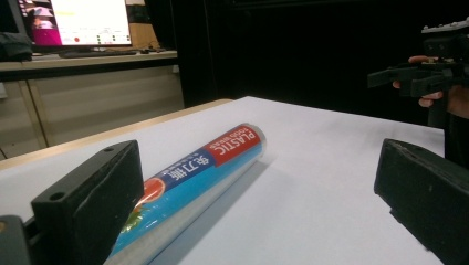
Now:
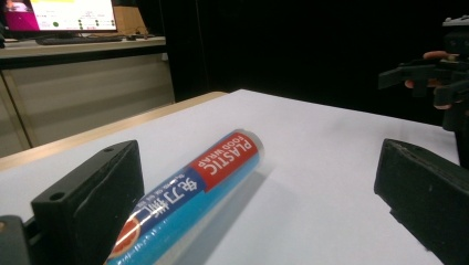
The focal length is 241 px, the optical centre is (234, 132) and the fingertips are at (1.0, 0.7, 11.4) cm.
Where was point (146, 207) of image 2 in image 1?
[169, 173]
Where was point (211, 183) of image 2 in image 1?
[220, 161]
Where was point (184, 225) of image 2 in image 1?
[199, 190]
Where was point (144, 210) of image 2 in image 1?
[167, 175]
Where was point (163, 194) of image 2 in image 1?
[181, 166]
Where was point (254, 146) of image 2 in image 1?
[258, 137]
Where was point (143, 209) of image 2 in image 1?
[166, 174]
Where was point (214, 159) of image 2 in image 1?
[222, 143]
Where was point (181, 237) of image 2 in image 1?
[196, 197]
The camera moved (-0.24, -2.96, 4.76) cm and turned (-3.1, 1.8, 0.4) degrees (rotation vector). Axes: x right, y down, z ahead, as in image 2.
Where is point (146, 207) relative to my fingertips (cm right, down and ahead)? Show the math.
Match in image 1: (169, 173)
Lens distortion: small
Corrected for the turn = (169, 173) rotated by (3.1, -1.8, -0.4) degrees = (162, 160)
Disparity in y = 160 − 207 = -47 px
Pixels from centre = 160 − 132 = 28 px
Depth = (focal length × move down − pixels from centre × move ahead) ÷ disparity = (241 × (-2.96) − 28 × 4.76) ÷ (-47) = (-713.36 − 133.28) ÷ (-47) = -846.64 ÷ (-47) = 18.0 cm
Right of the camera = (x − centre x) × depth ÷ focal length = (146 − 234) × 18.0 ÷ 241 = -6.6 cm
Down from the camera = (y − centre y) × depth ÷ focal length = (207 − 132) × 18.0 ÷ 241 = 5.6 cm
Offset = (right, down, depth) − fingertips = (-6.6, 5.6, 18.0) − (1.0, 0.7, 11.4) = (-7.6, 4.9, 6.6) cm
Would the fingertips close on that exact spot? no
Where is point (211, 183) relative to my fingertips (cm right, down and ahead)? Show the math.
Match in image 1: (220, 161)
Lens distortion: small
Corrected for the turn = (220, 161) rotated by (3.1, -1.8, -0.4) degrees = (213, 148)
Disparity in y = 148 − 183 = -35 px
Pixels from centre = 148 − 132 = 16 px
Depth = (focal length × move down − pixels from centre × move ahead) ÷ disparity = (241 × (-2.96) − 16 × 4.76) ÷ (-35) = (-713.36 − 76.16) ÷ (-35) = -789.52 ÷ (-35) = 22.6 cm
Right of the camera = (x − centre x) × depth ÷ focal length = (211 − 234) × 22.6 ÷ 241 = -2.2 cm
Down from the camera = (y − centre y) × depth ÷ focal length = (183 − 132) × 22.6 ÷ 241 = 4.8 cm
Offset = (right, down, depth) − fingertips = (-2.2, 4.8, 22.6) − (1.0, 0.7, 11.4) = (-3.2, 4.1, 11.2) cm
Would the fingertips close on that exact spot? no
